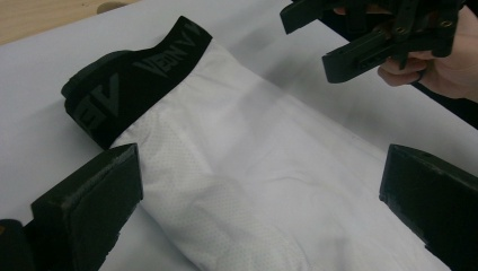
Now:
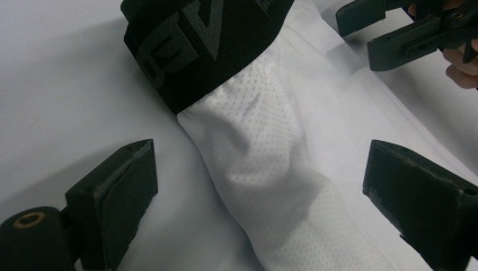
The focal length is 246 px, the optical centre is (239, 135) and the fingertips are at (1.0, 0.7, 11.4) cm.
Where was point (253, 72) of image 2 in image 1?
[145, 119]
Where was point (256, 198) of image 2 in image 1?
[159, 199]
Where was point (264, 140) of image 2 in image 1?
[155, 160]
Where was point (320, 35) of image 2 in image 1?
[231, 72]
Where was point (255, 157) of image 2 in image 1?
[151, 172]
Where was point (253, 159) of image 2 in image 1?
[150, 174]
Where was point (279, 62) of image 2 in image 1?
[174, 107]
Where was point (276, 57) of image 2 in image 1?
[172, 103]
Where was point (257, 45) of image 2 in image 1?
[149, 102]
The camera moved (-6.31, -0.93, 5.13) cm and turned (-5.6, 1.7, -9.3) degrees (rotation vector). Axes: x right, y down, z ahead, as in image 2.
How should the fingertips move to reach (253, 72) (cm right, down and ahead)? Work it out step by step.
Match in image 1: (145, 119)
Lens distortion: small
Corrected for the turn = (145, 119) rotated by (5.6, -1.7, 9.3) degrees = (141, 78)
Parallax in x = 141 - 253 = -112 px
Pixels from centre = 141 - 239 = -98 px
Depth = (focal length * move right - pixels from centre * move ahead) / parallax = (246 * (-6.31) - (-98) * 5.13) / (-112) = (-1552.26 - (-502.74)) / (-112) = -1049.52 / (-112) = 9.4 cm
Right of the camera = (x - centre x) * depth / focal length = (253 - 239) * 9.4 / 246 = 0.5 cm
Down from the camera = (y - centre y) * depth / focal length = (72 - 135) * 9.4 / 246 = -2.4 cm
From the fingertips = (right, down, depth) - fingertips = (0.5, -2.4, 9.4) - (1.0, 0.7, 11.4) = (-0.5, -3.1, -2.0) cm
Between the fingers? no
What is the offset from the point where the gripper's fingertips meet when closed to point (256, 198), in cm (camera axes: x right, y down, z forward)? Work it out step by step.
Match in image 1: (159, 199)
Lens distortion: small
Corrected for the turn = (159, 199) rotated by (5.6, -1.7, 9.3) degrees = (145, 160)
Parallax in x = 145 - 256 = -111 px
Pixels from centre = 145 - 239 = -94 px
Depth = (focal length * move right - pixels from centre * move ahead) / parallax = (246 * (-6.31) - (-94) * 5.13) / (-111) = (-1552.26 - (-482.22)) / (-111) = -1070.04 / (-111) = 9.6 cm
Right of the camera = (x - centre x) * depth / focal length = (256 - 239) * 9.6 / 246 = 0.7 cm
Down from the camera = (y - centre y) * depth / focal length = (198 - 135) * 9.6 / 246 = 2.5 cm
From the fingertips = (right, down, depth) - fingertips = (0.7, 2.5, 9.6) - (1.0, 0.7, 11.4) = (-0.3, 1.8, -1.8) cm
Between the fingers? maybe
